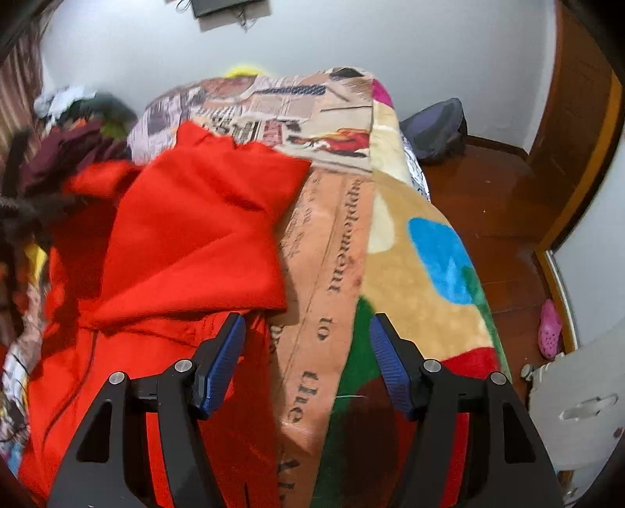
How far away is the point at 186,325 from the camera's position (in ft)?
0.415

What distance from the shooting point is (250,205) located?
189 mm

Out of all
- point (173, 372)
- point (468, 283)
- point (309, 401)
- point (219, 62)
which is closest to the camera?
point (173, 372)

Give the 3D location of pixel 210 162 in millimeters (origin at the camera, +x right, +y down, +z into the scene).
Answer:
(-85, -87, 192)

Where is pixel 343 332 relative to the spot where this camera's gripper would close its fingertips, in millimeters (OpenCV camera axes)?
(26, 14, 28)

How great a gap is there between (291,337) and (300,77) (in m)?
0.691

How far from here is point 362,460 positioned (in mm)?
102

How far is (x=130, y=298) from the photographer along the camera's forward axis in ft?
0.422

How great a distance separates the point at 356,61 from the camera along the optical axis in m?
0.984

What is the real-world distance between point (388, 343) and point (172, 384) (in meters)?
0.081

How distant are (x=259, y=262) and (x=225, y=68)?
1476mm

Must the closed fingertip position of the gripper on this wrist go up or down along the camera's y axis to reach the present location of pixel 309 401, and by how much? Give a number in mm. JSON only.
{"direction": "down", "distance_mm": 49}

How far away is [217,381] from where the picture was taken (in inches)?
2.81

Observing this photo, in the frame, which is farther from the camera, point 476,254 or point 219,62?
point 219,62

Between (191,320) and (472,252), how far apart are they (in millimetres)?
1049

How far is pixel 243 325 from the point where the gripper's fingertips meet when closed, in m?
0.038

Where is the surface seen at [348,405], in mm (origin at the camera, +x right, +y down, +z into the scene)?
(27, 89, 124)

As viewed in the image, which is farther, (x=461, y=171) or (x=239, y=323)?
(x=461, y=171)

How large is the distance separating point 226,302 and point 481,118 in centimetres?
190.3

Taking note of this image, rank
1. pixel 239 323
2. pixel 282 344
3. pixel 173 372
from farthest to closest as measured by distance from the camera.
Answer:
1. pixel 282 344
2. pixel 239 323
3. pixel 173 372

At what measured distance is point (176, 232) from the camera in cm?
15.6

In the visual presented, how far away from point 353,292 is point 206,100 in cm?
70.8

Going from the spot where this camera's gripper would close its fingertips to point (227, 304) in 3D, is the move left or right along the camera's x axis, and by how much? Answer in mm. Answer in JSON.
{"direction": "left", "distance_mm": 47}

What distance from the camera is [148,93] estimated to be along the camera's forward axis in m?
1.046

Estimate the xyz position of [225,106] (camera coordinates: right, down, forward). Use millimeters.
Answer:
(-224, -430, 550)

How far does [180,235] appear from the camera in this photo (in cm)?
15.7

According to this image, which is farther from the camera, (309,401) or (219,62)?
(219,62)
